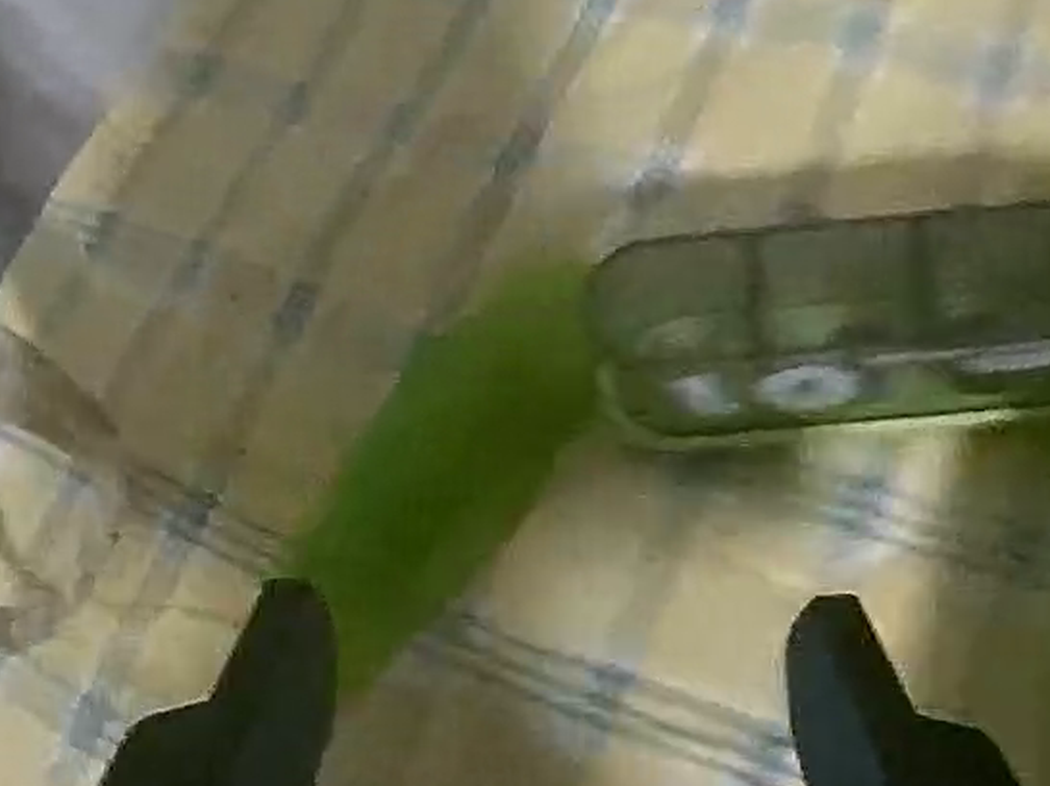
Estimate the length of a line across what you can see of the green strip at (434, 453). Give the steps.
Real span ≈ 3.4 cm
Edge pixels: (377, 410), (521, 519)
Span in pixels = √((521 − 377)² + (519 − 410)²) = 181 px
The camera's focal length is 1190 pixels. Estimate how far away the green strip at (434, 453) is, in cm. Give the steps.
Distance from the camera = focal length × real span / span in pixels = 1190 × 3.4 / 181 = 22.4 cm
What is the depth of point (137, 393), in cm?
23.8
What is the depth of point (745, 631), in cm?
19.1
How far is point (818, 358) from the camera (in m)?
0.171
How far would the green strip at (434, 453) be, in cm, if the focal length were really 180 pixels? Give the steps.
Distance from the camera = focal length × real span / span in pixels = 180 × 3.4 / 181 = 3.4 cm
